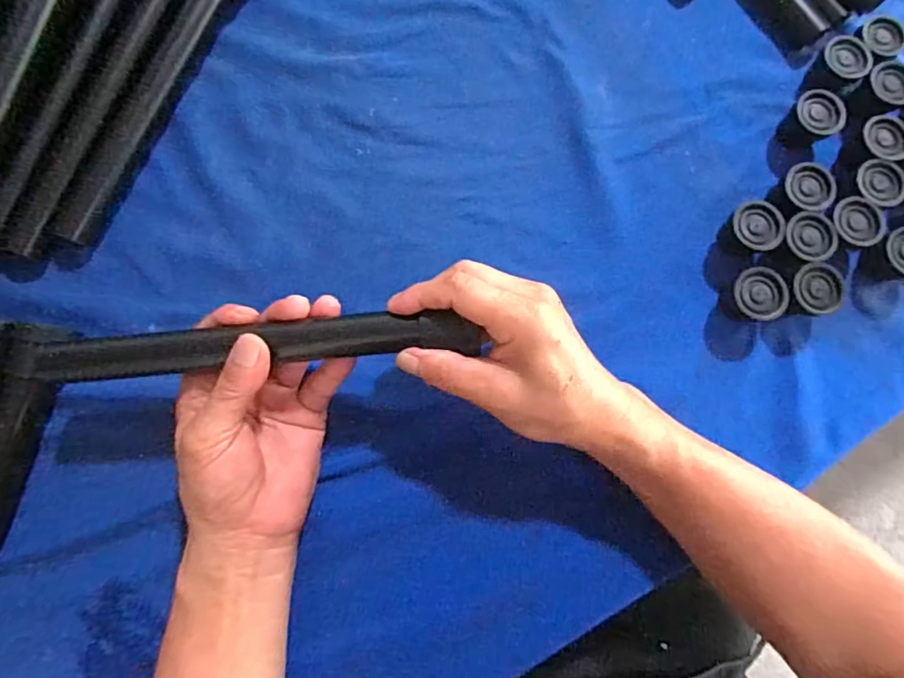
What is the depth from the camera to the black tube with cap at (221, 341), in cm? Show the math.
Opposite edges: (34, 362), (482, 330)
Physical span across the line of sight ≈ 26.3 cm
Span in pixels = √((482 − 34)² + (362 − 330)²) = 449 px
Focal length ≈ 530 px
Distance from the camera = focal length × physical span ÷ span in pixels = 530 × 26.3 ÷ 449 = 31.0 cm
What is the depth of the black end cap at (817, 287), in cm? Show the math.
Opposite edges: (791, 289), (844, 289)
Physical span across the line of sight ≈ 3.7 cm
Span in pixels = 844 − 791 = 53 px
Distance from the camera = focal length × physical span ÷ span in pixels = 530 × 3.7 ÷ 53 = 37.0 cm
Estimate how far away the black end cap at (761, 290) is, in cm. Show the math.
Opposite edges: (731, 293), (790, 293)
Physical span across the line of sight ≈ 4.1 cm
Span in pixels = 790 − 731 = 59 px
Distance from the camera = focal length × physical span ÷ span in pixels = 530 × 4.1 ÷ 59 = 36.8 cm
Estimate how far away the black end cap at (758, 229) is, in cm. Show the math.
Opposite edges: (730, 225), (785, 225)
Physical span across the line of sight ≈ 3.9 cm
Span in pixels = 785 − 730 = 55 px
Distance from the camera = focal length × physical span ÷ span in pixels = 530 × 3.9 ÷ 55 = 37.6 cm
